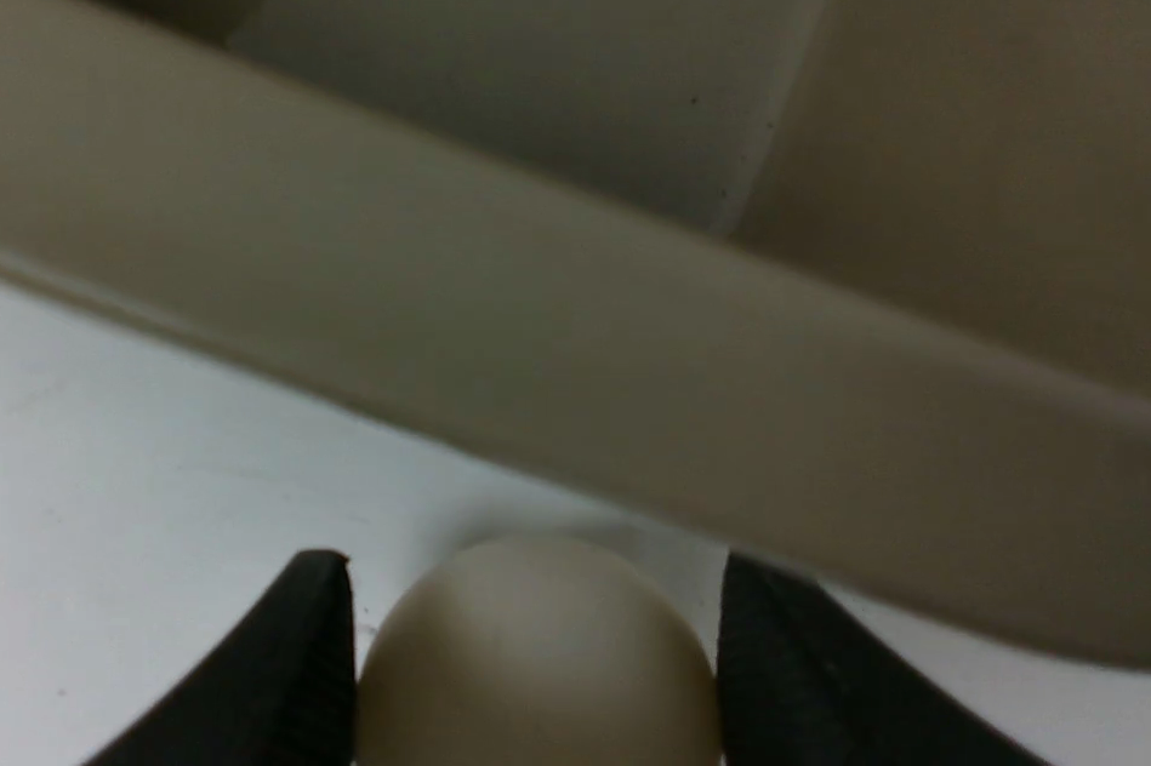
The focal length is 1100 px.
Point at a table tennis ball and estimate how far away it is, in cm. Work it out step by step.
Pixel: (536, 661)
Edge pixels: (370, 651), (702, 651)
Apparent size = 702 - 370 = 332 px
Actual size ≈ 3.4 cm
Depth = focal length · actual size / apparent size = 1100 · 3.4 / 332 = 11.3 cm
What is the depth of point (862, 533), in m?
0.06
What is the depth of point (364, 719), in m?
0.11
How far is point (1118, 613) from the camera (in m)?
0.06
